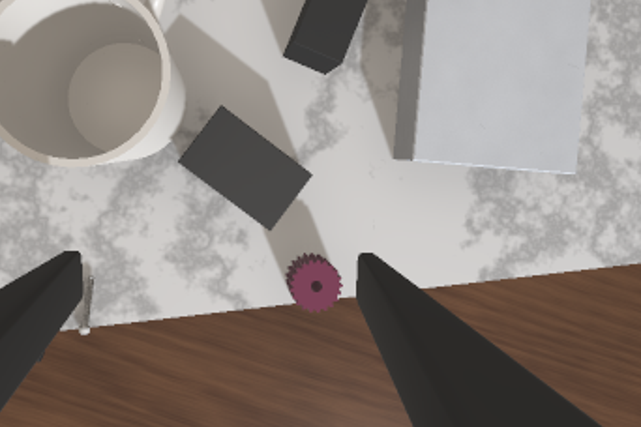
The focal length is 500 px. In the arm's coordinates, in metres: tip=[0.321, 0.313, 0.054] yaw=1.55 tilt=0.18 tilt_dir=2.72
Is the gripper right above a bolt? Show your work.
Bolt: at (87, 308)
Spot straight below the gripper: (217, 219)
Error right in the picture: about -0.074 m
Error up in the picture: about -0.050 m
Picture right, in the arm's axes = (cos(yaw), sin(yaw)) = (cos(1.55), sin(1.55)) = (0.021, 1.000)
Picture up, in the arm's axes = (-sin(yaw), cos(yaw)) = (-1.000, 0.021)
Move = error right * picture right + error up * picture up = -0.074 * (0.021, 1.000) + (-0.050) * (-1.000, 0.021) = (0.048, -0.075) m
Target = tip + move = (0.321, 0.313) + (0.048, -0.075) = (0.369, 0.238) m
Length of the move = sqrt(0.048^2 + (-0.075)^2) = 0.089 m
Lined up (within 0.02 m)? 0.089 >= 0.02, so no
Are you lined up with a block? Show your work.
Block: at (244, 167)
Spot straight below the gripper: (217, 219)
Error right in the picture: about 0.014 m
Error up in the picture: about 0.032 m
Picture right, in the arm's axes = (cos(yaw), sin(yaw)) = (cos(1.55), sin(1.55)) = (0.021, 1.000)
Picture up, in the arm's axes = (-sin(yaw), cos(yaw)) = (-1.000, 0.021)
Move = error right * picture right + error up * picture up = 0.014 * (0.021, 1.000) + 0.032 * (-1.000, 0.021) = (-0.032, 0.015) m
Target = tip + move = (0.321, 0.313) + (-0.032, 0.015) = (0.289, 0.328) m
Length of the move = sqrt((-0.032)^2 + 0.015^2) = 0.035 m
Lined up (within 0.02 m)? 0.035 >= 0.02, so no
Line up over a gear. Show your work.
Gear: at (319, 289)
Spot straight below the gripper: (217, 219)
Error right in the picture: about 0.058 m
Error up in the picture: about -0.037 m
Picture right, in the arm's axes = (cos(yaw), sin(yaw)) = (cos(1.55), sin(1.55)) = (0.021, 1.000)
Picture up, in the arm's axes = (-sin(yaw), cos(yaw)) = (-1.000, 0.021)
Move = error right * picture right + error up * picture up = 0.058 * (0.021, 1.000) + (-0.037) * (-1.000, 0.021) = (0.038, 0.057) m
Target = tip + move = (0.321, 0.313) + (0.038, 0.057) = (0.359, 0.370) m
Length of the move = sqrt(0.038^2 + 0.057^2) = 0.069 m
Lined up before moving (within 0.02 m)? 0.069 >= 0.02, so no
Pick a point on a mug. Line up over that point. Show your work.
Mug: at (83, 66)
Spot straight below the gripper: (217, 219)
Error right in the picture: about -0.077 m
Error up in the picture: about 0.088 m
Picture right, in the arm's axes = (cos(yaw), sin(yaw)) = (cos(1.55), sin(1.55)) = (0.021, 1.000)
Picture up, in the arm's axes = (-sin(yaw), cos(yaw)) = (-1.000, 0.021)
Move = error right * picture right + error up * picture up = -0.077 * (0.021, 1.000) + 0.088 * (-1.000, 0.021) = (-0.090, -0.075) m
Target = tip + move = (0.321, 0.313) + (-0.090, -0.075) = (0.231, 0.238) m
Length of the move = sqrt((-0.090)^2 + (-0.075)^2) = 0.117 m
Lined up before moving (within 0.02 m)? 0.117 >= 0.02, so no
